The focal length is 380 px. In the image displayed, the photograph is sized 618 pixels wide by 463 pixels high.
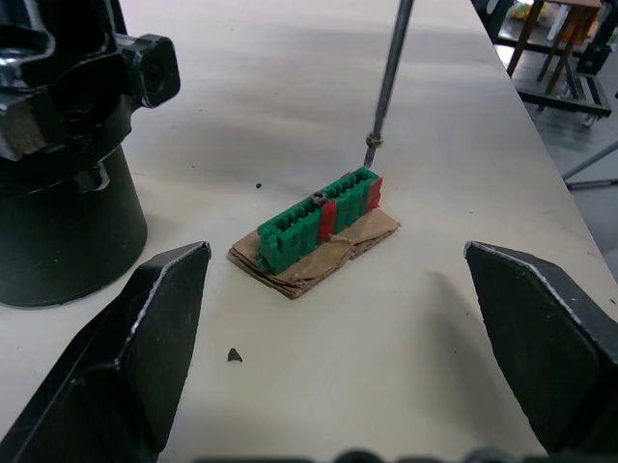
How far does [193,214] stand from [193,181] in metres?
0.019

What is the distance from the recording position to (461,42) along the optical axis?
0.939 ft

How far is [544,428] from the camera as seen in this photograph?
69 mm

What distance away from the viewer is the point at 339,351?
0.095 meters

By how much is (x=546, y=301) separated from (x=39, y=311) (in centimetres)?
11.8

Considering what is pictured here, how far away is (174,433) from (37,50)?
0.075 m

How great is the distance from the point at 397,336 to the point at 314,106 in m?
0.132

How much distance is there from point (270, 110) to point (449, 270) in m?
0.118

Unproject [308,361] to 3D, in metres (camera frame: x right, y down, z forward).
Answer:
(0.000, 0.033, 0.093)

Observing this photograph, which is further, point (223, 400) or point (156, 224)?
point (156, 224)

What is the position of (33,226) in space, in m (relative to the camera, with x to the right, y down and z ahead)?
(-0.061, 0.000, 0.083)

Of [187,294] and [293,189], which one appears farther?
[293,189]

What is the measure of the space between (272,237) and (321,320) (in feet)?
0.084

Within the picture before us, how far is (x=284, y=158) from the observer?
0.157 meters

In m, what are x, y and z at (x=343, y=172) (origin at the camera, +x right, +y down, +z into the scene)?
(0.014, -0.022, 0.152)

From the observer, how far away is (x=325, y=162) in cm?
15.7

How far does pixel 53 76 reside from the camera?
6.3 cm

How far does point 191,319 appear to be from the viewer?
88 millimetres

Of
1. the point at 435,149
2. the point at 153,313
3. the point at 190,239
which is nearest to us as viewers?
the point at 153,313

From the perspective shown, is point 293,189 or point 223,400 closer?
point 223,400

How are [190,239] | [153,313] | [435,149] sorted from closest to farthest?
[153,313] < [190,239] < [435,149]

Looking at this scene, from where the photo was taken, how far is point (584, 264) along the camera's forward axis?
12.0 cm

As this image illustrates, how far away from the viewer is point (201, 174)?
0.481 feet
